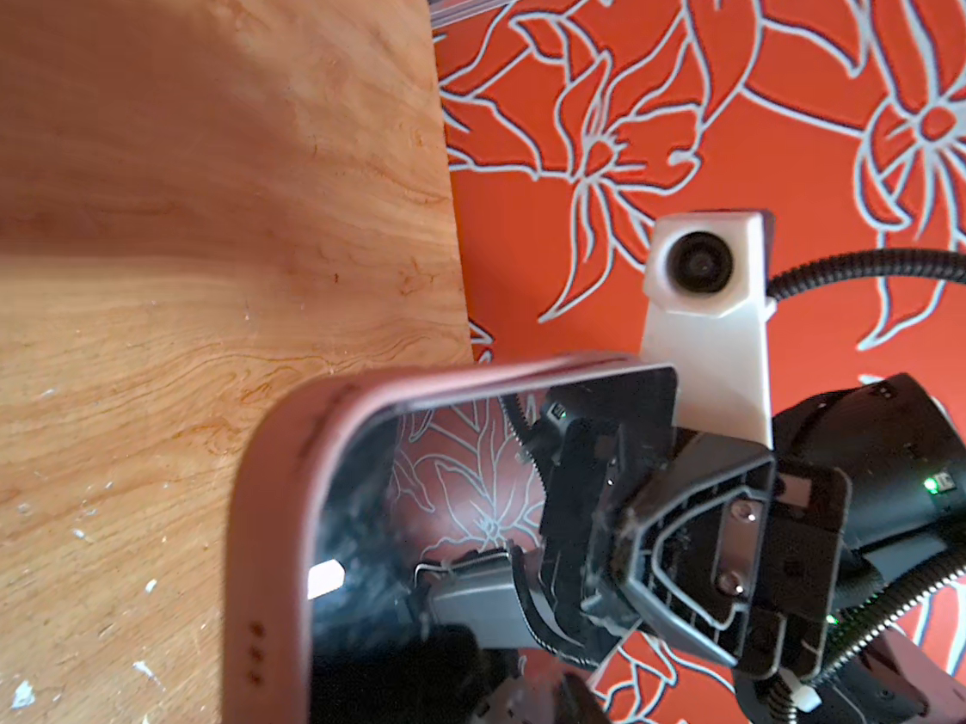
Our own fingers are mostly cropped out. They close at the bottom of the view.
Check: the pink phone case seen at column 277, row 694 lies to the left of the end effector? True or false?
true
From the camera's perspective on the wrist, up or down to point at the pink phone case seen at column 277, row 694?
up
